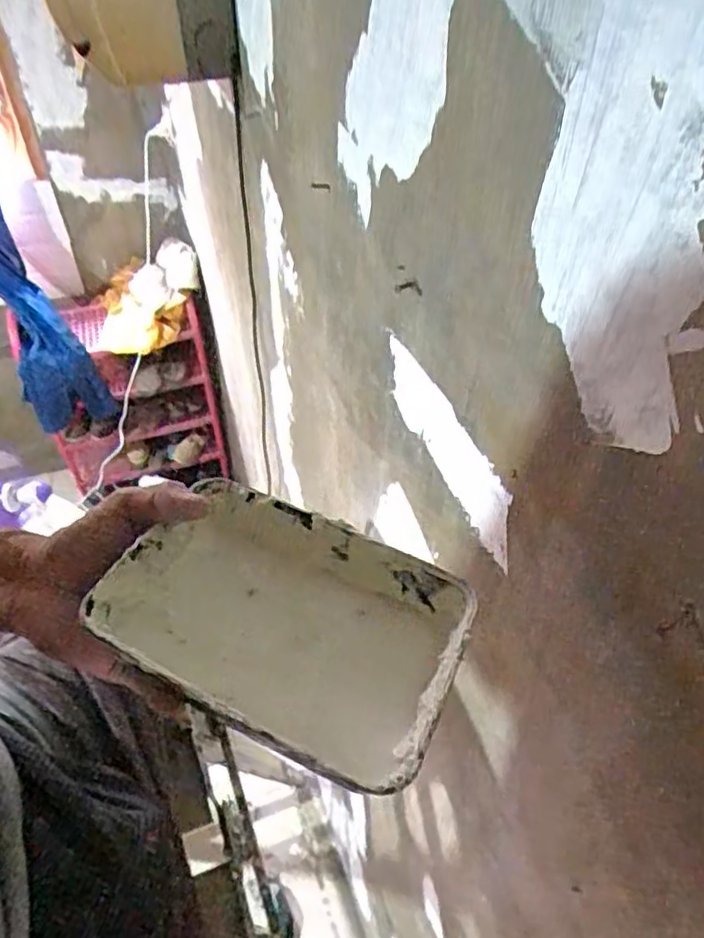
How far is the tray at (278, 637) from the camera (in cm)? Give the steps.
Opposite edges: (100, 578), (430, 743)
Real size ≈ 18.6 cm
Size in pixels = √((430 − 100)² + (743 − 578)²) = 369 px
Focal length ≈ 670 px
Depth = focal length × real size / size in pixels = 670 × 18.6 / 369 = 33.8 cm
